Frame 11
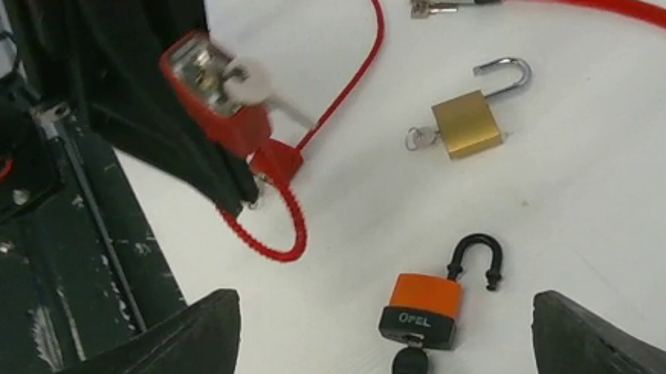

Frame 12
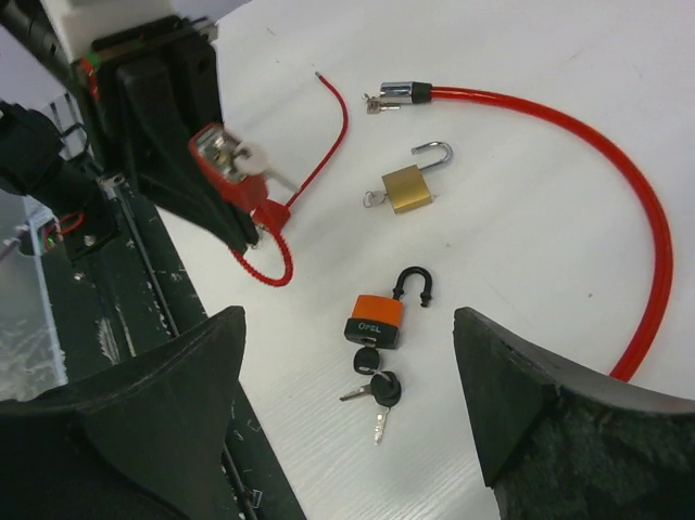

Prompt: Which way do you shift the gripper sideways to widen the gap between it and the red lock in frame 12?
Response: Right.

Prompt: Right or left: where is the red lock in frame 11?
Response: Left.

